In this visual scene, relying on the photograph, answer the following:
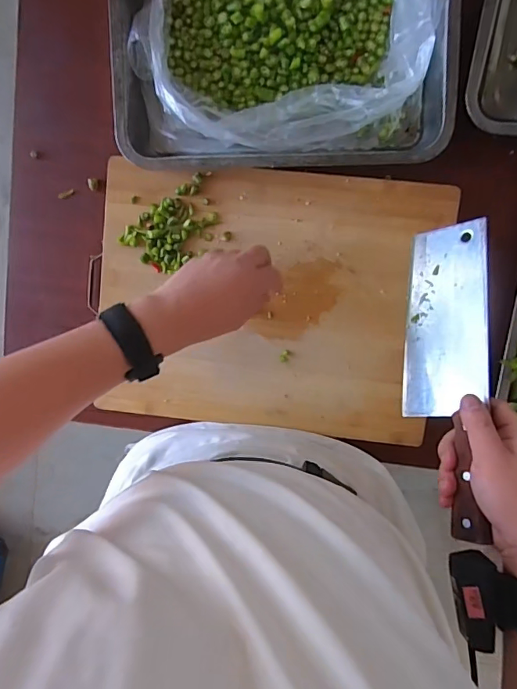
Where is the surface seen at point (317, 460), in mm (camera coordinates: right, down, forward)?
(58, 114, 457)

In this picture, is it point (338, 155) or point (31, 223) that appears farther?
point (31, 223)

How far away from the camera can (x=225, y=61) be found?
528 millimetres

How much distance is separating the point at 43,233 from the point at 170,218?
169 mm

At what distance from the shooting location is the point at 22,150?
1.871 feet

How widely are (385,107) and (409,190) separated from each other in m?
0.089

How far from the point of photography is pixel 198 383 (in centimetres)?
56.0

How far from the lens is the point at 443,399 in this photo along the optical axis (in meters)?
0.445

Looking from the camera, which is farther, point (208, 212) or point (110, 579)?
point (208, 212)

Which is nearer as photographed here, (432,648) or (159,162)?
(432,648)

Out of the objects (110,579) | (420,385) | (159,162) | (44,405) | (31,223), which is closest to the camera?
(110,579)

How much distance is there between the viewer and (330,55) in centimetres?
52.1

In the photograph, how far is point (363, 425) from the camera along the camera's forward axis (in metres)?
0.554

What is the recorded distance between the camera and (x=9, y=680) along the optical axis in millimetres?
172

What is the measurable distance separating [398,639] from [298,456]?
0.691 feet

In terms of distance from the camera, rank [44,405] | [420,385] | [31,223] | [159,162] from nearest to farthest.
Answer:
1. [44,405]
2. [420,385]
3. [159,162]
4. [31,223]

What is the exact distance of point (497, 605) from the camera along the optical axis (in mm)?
362

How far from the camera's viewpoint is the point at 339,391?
0.557m

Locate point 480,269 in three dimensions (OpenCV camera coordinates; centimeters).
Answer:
(20.8, -7.0, 44.2)

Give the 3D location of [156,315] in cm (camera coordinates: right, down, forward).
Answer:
(-8.6, -2.4, 39.4)

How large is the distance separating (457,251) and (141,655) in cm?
42.6

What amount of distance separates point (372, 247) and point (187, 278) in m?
0.230

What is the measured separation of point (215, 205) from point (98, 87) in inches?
8.42
